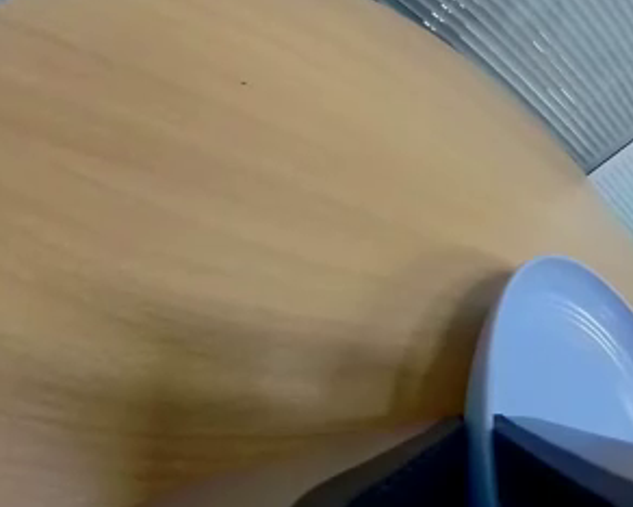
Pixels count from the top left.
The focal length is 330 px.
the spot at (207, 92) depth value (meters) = 0.154
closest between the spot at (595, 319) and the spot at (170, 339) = spot at (170, 339)
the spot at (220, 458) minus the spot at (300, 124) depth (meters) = -0.079
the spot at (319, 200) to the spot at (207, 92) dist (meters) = 0.074
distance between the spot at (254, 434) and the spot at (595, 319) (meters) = 0.196
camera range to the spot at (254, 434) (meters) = 0.091
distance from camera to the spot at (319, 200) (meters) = 0.146
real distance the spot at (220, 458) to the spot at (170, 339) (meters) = 0.035
